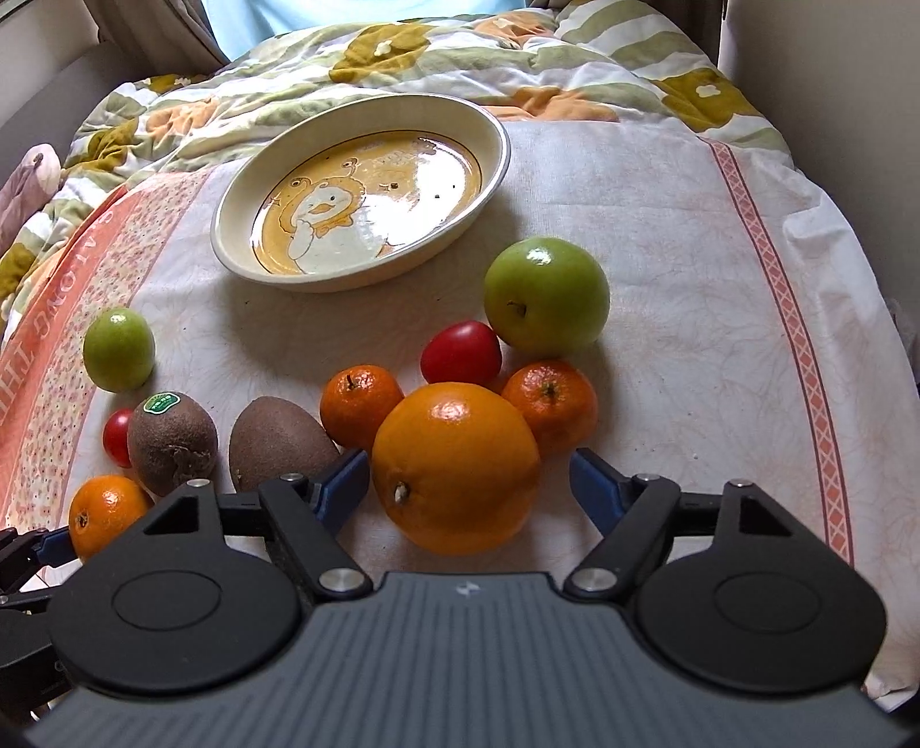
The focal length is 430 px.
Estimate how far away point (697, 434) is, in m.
0.171
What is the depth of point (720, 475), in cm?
16.0
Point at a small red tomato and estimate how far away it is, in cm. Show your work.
Location: (464, 351)
Edges: (424, 350), (501, 354)
Size in pixels = √((501 - 424)² + (354 - 350)²) = 77 px
True size ≈ 3.4 cm
Depth = focal length · true size / size in pixels = 430 · 3.4 / 77 = 19.0 cm
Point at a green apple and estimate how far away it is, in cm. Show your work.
Location: (547, 292)
Edges: (485, 297), (609, 297)
Size in pixels = 609 - 485 = 124 px
True size ≈ 5.2 cm
Depth = focal length · true size / size in pixels = 430 · 5.2 / 124 = 18.0 cm
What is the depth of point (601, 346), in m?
0.200
